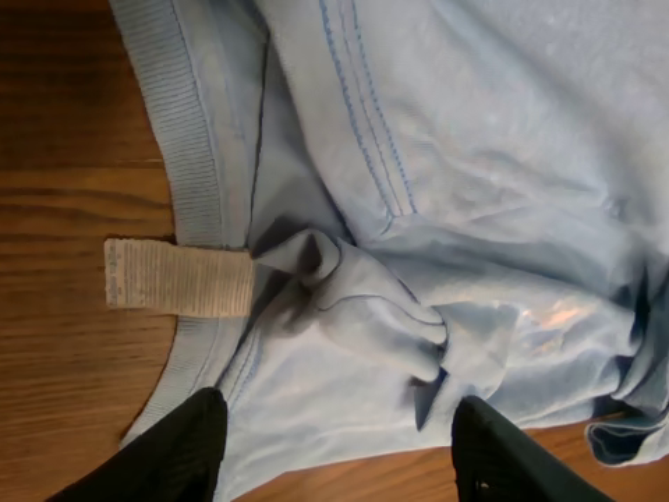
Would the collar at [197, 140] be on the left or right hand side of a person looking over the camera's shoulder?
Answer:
left
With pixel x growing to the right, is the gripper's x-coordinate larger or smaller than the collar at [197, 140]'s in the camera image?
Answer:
larger
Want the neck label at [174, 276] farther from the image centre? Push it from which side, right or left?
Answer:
right
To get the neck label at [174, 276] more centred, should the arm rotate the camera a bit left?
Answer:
yes
